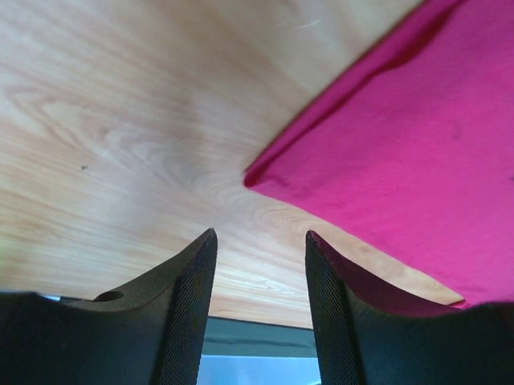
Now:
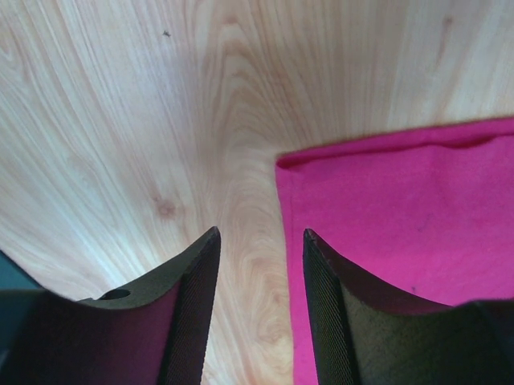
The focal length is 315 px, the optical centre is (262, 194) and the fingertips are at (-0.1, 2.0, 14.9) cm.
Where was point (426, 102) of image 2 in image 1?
[329, 46]
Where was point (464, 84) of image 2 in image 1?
[350, 2]
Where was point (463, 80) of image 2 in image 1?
[344, 2]
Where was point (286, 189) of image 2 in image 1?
[275, 192]
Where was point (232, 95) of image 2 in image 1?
[163, 165]
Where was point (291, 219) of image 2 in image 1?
[306, 203]
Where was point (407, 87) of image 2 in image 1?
[292, 54]
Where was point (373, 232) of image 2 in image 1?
[400, 168]
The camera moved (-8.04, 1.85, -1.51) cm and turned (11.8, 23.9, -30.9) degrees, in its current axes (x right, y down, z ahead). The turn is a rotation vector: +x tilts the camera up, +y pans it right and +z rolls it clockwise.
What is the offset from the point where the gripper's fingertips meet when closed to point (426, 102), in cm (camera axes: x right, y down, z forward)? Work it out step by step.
Match in image 1: (329, 46)
Lens distortion: small
Without the rotation = (329, 46) rotated by (-11.8, -23.9, 30.9) degrees = (246, 137)
Shift in x = 246 − 426 = -180 px
Pixels from centre = 246 − 262 = -16 px
Depth = (focal length × move right − pixels from centre × move ahead) / shift = (315 × (-8.04) − (-16) × (-1.51)) / (-180) = (-2532.6 − 24.16) / (-180) = -2556.76 / (-180) = 14.2 cm
Right of the camera = (x − centre x) × depth / focal length = (426 − 262) × 14.2 / 315 = 7.4 cm
Down from the camera = (y − centre y) × depth / focal length = (102 − 194) × 14.2 / 315 = -4.1 cm
Offset = (right, down, depth) − fingertips = (7.4, -4.1, 14.2) − (-0.1, 2.0, 14.9) = (7.5, -6.1, -0.7) cm
Between the fingers? no
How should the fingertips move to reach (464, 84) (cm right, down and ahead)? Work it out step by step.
Match in image 1: (350, 2)
Lens distortion: small
Without the rotation = (350, 2) rotated by (-11.8, -23.9, 30.9) degrees = (278, 118)
Shift in x = 278 − 464 = -186 px
Pixels from centre = 278 − 262 = 16 px
Depth = (focal length × move right − pixels from centre × move ahead) / shift = (315 × (-8.04) − 16 × (-1.51)) / (-186) = (-2532.6 − (-24.16)) / (-186) = -2508.44 / (-186) = 13.5 cm
Right of the camera ≈ 8.8 cm
Down from the camera ≈ -4.8 cm
Offset = (right, down, depth) − fingertips = (8.8, -4.8, 13.5) − (-0.1, 2.0, 14.9) = (8.9, -6.8, -1.4) cm
Between the fingers? no
